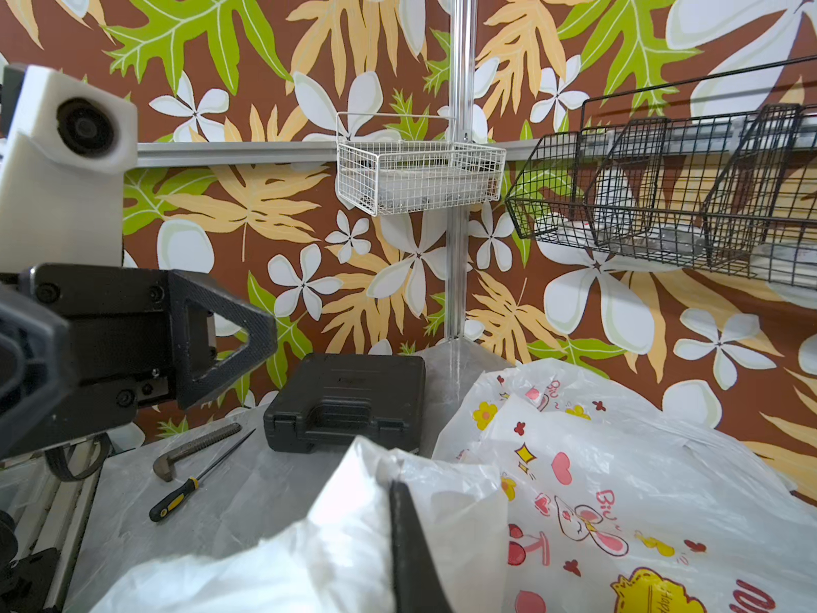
Which way must the camera pan, right or left, for the plastic bag at (656, 521) to leave the frame without ever passing the middle? left
Would turning the camera left swing it toward or away from the plastic bag at (656, 521)? away from
